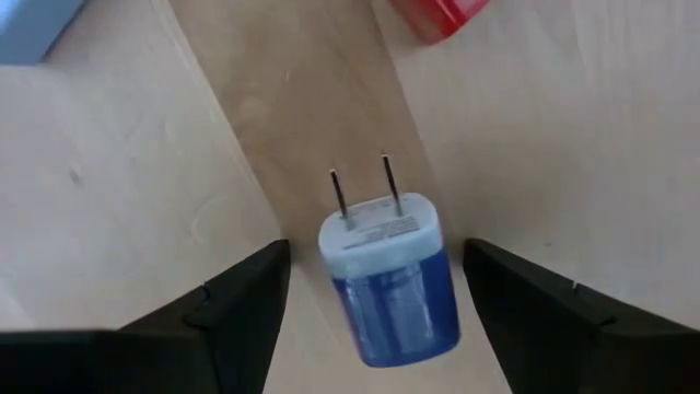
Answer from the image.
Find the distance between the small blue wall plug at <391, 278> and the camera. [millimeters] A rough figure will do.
82 mm
